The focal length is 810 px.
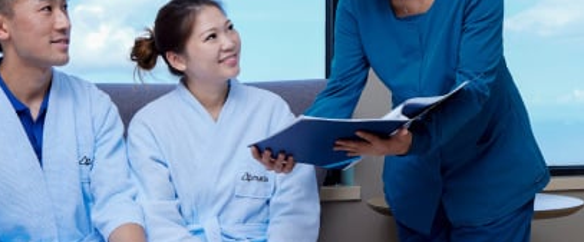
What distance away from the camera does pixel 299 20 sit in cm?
266

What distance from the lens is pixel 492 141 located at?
5.78ft

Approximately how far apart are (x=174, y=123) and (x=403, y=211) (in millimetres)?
553

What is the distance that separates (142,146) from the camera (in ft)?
5.89

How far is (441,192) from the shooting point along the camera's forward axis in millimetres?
1776

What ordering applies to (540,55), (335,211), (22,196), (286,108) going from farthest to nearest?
1. (540,55)
2. (335,211)
3. (286,108)
4. (22,196)

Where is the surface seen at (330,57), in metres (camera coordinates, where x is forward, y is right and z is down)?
(2.69, 0.13, -0.21)

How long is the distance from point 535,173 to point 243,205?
2.11 ft

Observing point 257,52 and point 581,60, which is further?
point 581,60

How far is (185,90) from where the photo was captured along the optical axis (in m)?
1.89

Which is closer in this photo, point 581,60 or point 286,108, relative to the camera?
point 286,108

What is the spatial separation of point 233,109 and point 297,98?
340mm

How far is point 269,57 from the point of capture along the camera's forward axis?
262 cm

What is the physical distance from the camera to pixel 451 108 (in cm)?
157

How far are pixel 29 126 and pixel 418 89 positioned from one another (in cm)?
81

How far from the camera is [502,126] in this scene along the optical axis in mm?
1767

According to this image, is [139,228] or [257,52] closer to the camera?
[139,228]

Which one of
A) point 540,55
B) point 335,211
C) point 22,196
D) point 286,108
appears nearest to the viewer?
point 22,196

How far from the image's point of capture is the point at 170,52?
1.89 metres

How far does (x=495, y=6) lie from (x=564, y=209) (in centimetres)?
72

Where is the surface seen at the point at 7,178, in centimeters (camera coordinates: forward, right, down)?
(158, -56, 11)

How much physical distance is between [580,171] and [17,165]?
214cm

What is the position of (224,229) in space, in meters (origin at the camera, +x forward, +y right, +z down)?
(1.79, -0.15, 0.24)
